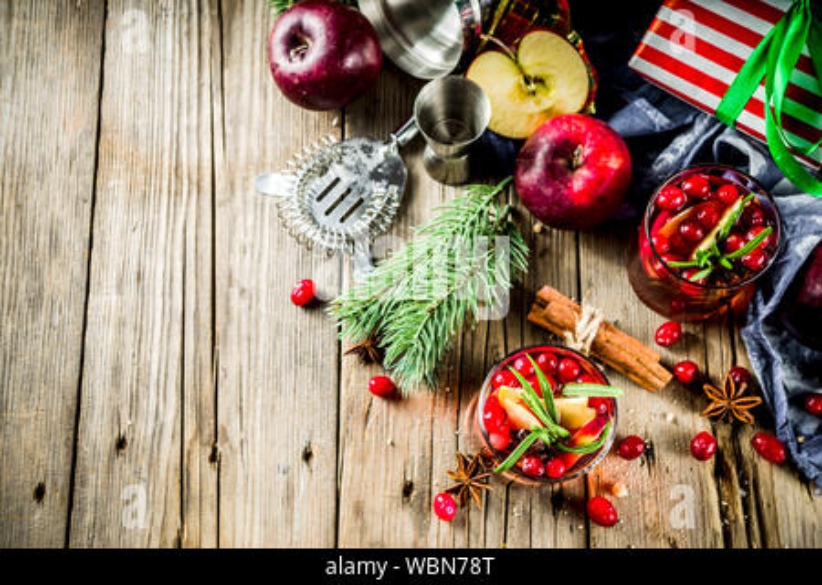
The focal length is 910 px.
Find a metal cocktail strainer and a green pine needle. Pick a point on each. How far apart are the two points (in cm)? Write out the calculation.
Metal cocktail strainer: at (342, 192), depth ≈ 61.1 cm
Green pine needle: at (435, 286), depth ≈ 55.7 cm
Gap in the image plane ≈ 8.8 cm
Depth gap = 61.1 − 55.7 = 5.4 cm
Total distance = √(gap in the image plane² + depth gap²) = √(8.8² + 5.4²) = 10.3 cm
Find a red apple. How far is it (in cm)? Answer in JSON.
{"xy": [572, 172], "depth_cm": 55.7}
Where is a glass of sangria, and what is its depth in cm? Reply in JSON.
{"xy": [704, 244], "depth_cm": 53.6}
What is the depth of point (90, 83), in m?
0.64
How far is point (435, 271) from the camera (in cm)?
55.8
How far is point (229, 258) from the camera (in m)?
0.61
